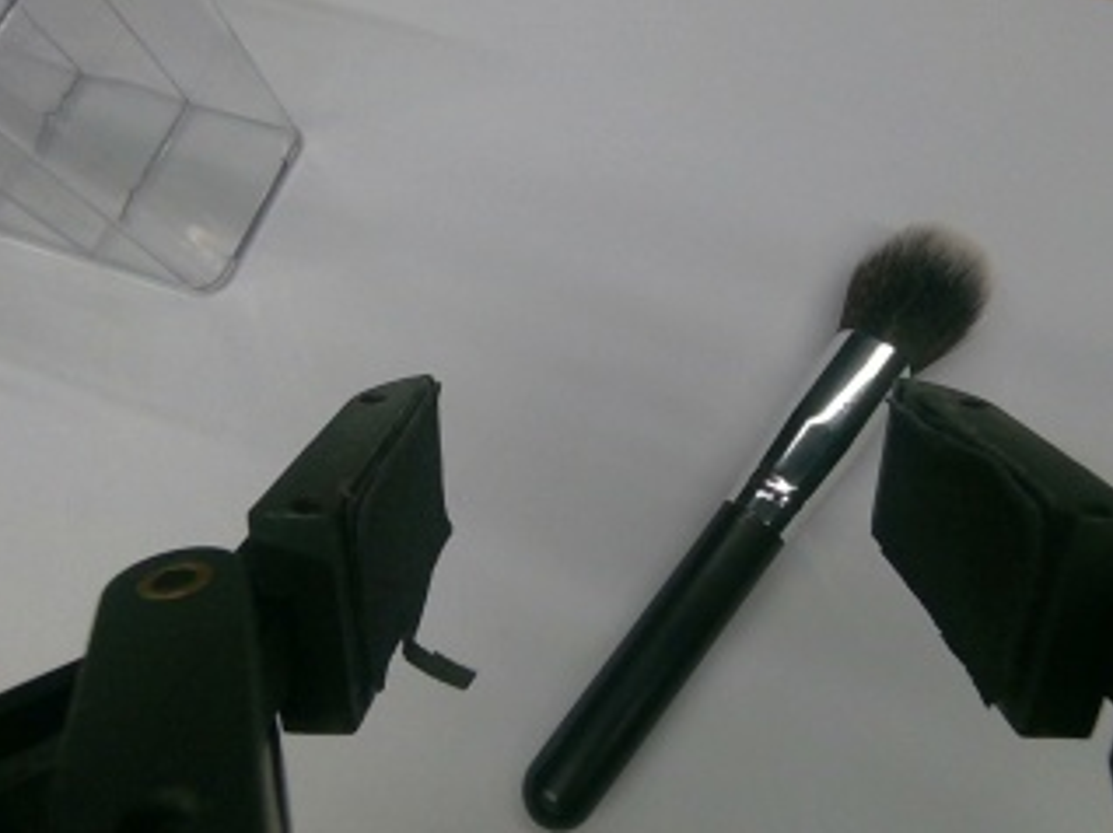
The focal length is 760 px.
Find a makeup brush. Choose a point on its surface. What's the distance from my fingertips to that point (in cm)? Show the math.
Where the fingertips would meet: at (660, 471), depth: about 11.2 cm
Makeup brush: at (918, 285), depth: about 17.6 cm
Ahead = object depth - fingertip depth = 17.6 - 11.2 = 6.4 cm
Right of the fingertips: about 6.5 cm
Down from the fingertips: about -3.8 cm
Total distance = sqrt(ahead^2 + right^2 + down^2) = sqrt(6.4^2 + 6.5^2 + (-3.8)^2) = 9.9 cm
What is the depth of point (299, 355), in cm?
20.7
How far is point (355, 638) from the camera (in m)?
0.07
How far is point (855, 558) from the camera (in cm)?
18.1
